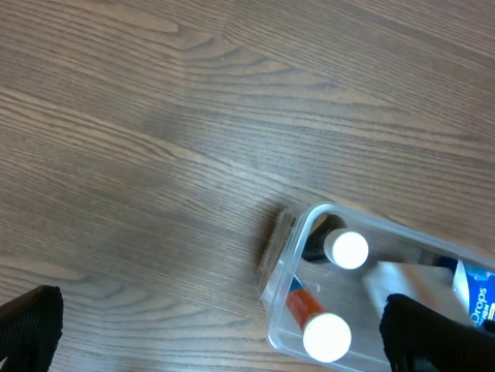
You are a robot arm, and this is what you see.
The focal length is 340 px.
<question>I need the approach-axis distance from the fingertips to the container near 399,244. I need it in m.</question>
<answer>0.250 metres more.</answer>
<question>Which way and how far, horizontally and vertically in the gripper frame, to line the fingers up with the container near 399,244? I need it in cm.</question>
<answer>In gripper coordinates, pointing the fingers straight at the container near 399,244 calls for a shift of 20.8 centimetres to the right and 15.9 centimetres down.</answer>
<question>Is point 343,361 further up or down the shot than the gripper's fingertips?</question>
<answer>Point 343,361 is further down in the shot.</answer>
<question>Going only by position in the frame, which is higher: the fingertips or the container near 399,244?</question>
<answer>The container near 399,244 is higher in the frame.</answer>
